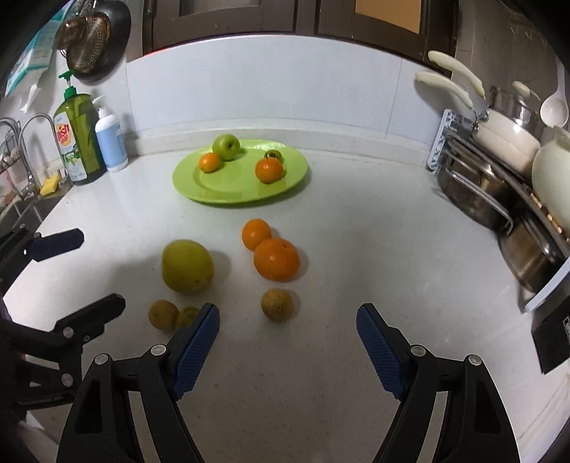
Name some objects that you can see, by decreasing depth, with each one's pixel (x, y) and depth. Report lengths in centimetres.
- green apple: [227, 146]; 34.5 cm
- orange fruit: [209, 162]; 32.6 cm
- green plate: [236, 182]; 32.3 cm
- orange fruit: [268, 170]; 30.0 cm
- orange fruit: [256, 230]; 21.9 cm
- orange fruit: [276, 259]; 18.9 cm
- green apple: [187, 267]; 16.6 cm

